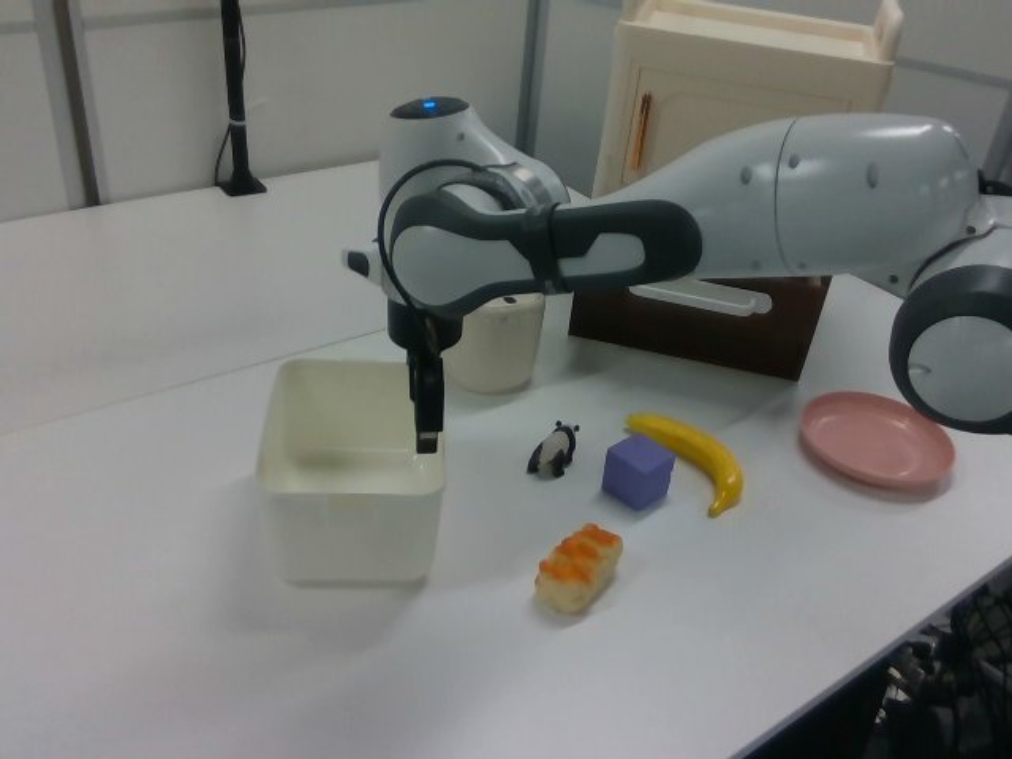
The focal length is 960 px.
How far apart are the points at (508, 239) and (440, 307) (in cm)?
9.0
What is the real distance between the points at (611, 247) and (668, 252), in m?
0.04
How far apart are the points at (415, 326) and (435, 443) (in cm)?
13.5
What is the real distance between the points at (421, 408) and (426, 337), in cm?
6.9
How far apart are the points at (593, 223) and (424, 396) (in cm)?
31.1
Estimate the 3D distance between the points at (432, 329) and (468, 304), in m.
0.17
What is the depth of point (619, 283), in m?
0.69
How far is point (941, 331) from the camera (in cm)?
56.2
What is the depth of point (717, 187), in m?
0.65
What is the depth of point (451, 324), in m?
0.93
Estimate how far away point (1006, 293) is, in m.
0.55
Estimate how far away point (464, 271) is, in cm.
73.0
